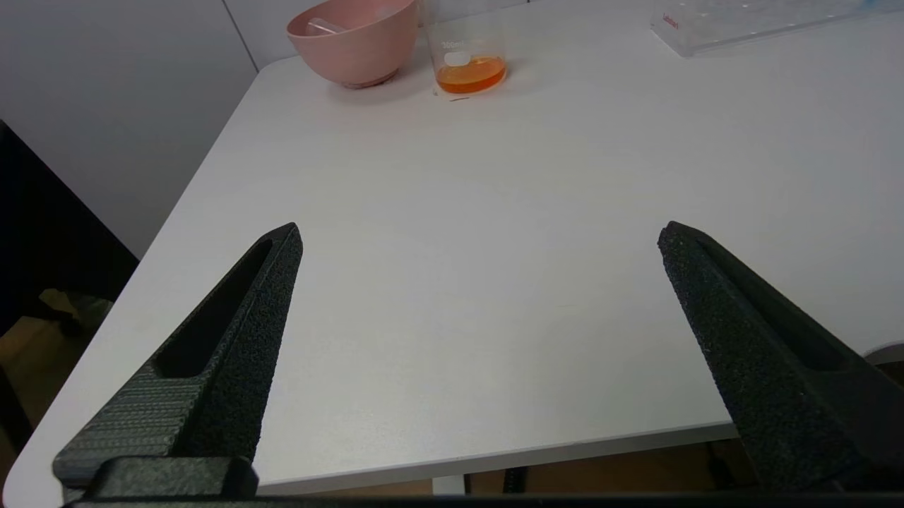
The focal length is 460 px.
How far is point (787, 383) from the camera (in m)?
0.073
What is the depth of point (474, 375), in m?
0.242
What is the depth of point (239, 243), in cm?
36.3
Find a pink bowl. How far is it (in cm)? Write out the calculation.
Pixel: (359, 55)
Edges: (293, 44), (414, 44)
Apparent span = 414 - 293 = 121 px
Actual span ≈ 12.8 cm
Distance from the camera = focal length * actual span / apparent span = 460 * 12.8 / 121 = 48.7 cm
